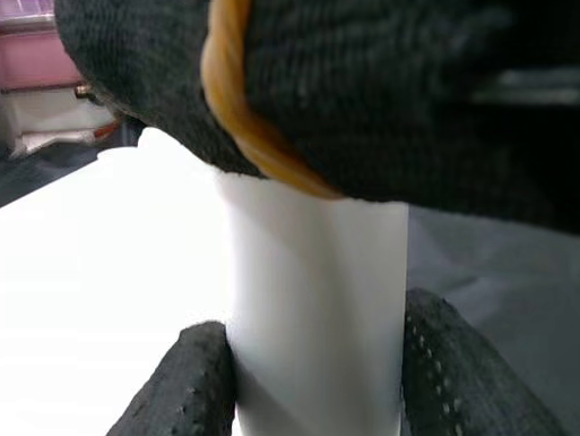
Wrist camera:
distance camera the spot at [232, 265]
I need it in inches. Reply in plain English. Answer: That's 3.1 inches.
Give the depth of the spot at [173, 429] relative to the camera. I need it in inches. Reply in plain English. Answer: The depth is 2.4 inches.
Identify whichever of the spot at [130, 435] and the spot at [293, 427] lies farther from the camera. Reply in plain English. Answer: The spot at [293, 427] is more distant.
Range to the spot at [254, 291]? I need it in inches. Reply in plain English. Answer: It's 2.9 inches away.
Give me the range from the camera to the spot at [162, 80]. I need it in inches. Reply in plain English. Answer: Looks like 2.5 inches.
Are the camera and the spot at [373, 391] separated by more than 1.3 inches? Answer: yes
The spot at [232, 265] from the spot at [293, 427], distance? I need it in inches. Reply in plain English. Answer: That's roughly 1.3 inches.
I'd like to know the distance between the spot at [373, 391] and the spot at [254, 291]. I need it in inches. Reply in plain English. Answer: Somewhere around 1.1 inches.
